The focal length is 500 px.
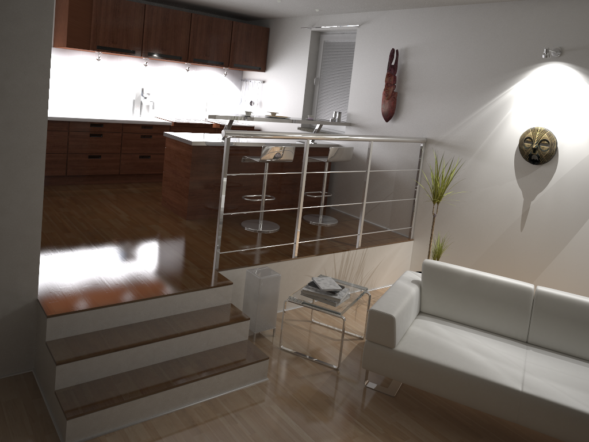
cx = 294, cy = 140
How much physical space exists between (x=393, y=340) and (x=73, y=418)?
176cm

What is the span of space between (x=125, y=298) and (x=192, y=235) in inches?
55.9

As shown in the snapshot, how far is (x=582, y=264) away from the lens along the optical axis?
3.88 meters

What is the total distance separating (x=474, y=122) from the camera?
464 centimetres

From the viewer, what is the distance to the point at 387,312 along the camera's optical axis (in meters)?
3.03

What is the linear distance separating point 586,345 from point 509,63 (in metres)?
2.33

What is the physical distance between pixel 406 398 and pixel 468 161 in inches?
89.7

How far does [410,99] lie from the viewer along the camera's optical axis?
523 centimetres

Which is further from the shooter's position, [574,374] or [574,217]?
[574,217]

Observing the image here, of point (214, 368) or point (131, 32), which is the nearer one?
point (214, 368)

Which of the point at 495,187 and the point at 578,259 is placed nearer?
the point at 578,259

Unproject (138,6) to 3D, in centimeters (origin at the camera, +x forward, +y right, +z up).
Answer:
(607, -187, 162)

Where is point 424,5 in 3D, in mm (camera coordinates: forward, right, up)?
(4995, 1286, 1337)

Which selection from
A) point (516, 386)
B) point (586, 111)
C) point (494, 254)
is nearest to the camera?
point (516, 386)

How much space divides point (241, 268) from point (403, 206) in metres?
2.10

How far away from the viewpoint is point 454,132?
15.8 ft

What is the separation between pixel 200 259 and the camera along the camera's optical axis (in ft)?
12.9

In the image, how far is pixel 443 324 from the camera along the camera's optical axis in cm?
336

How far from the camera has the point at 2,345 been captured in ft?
9.58

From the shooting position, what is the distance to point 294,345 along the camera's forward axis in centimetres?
367

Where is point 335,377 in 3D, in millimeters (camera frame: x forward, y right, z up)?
(3308, 266, -1558)

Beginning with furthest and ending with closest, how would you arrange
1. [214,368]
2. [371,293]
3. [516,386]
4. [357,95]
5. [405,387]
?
[357,95] → [371,293] → [405,387] → [214,368] → [516,386]

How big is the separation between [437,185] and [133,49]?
3951 millimetres
